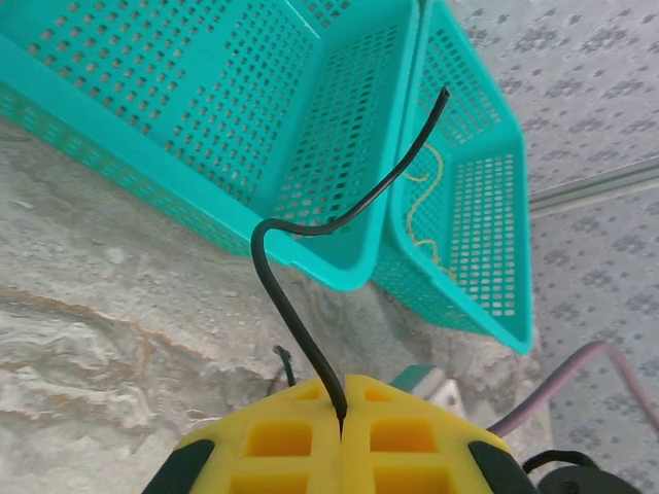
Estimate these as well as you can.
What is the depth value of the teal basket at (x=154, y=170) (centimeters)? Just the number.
17
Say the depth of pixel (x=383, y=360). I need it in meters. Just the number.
0.41
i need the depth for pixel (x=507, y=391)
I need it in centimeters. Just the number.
60
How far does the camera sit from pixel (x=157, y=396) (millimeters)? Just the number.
246
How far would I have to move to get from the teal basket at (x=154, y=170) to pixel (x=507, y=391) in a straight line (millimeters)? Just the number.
601
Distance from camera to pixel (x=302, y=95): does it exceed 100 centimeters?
no
